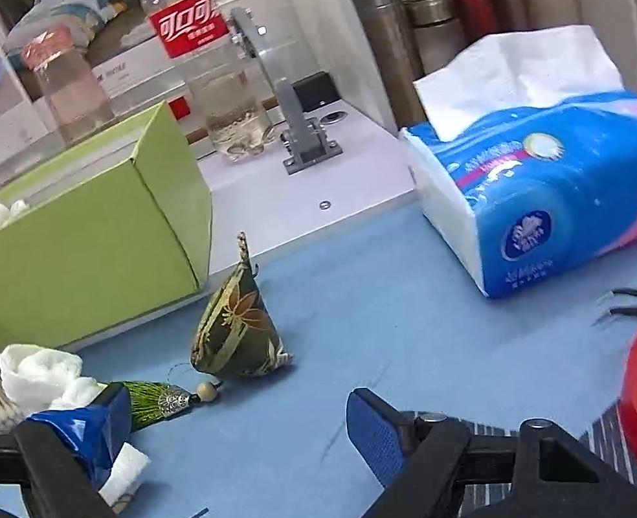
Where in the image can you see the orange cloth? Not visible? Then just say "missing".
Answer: missing
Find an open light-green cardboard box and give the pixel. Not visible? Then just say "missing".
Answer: x=93, y=241
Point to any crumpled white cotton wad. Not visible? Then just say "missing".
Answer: x=41, y=375
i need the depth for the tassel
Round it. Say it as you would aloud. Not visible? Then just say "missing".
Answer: twenty-three centimetres
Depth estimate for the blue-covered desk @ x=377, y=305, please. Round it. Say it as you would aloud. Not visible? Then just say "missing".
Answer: twenty-five centimetres
